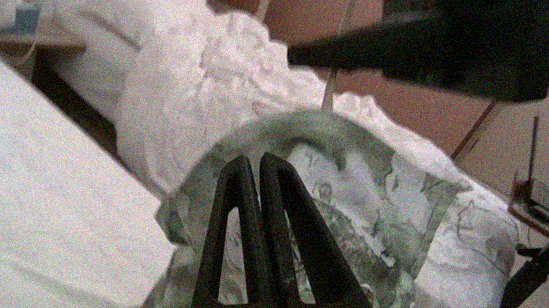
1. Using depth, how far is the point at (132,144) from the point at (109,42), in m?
Approximately 0.50 meters
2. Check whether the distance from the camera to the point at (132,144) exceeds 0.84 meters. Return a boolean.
True
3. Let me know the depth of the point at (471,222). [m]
Approximately 1.46 meters
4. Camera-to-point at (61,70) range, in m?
Approximately 1.72 meters
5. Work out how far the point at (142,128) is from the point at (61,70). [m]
Approximately 0.66 meters
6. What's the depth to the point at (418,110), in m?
Approximately 2.66 meters
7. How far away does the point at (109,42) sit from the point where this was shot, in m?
Approximately 1.60 meters
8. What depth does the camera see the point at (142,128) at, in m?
Approximately 1.32 meters
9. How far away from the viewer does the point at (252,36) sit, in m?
Approximately 1.83 meters
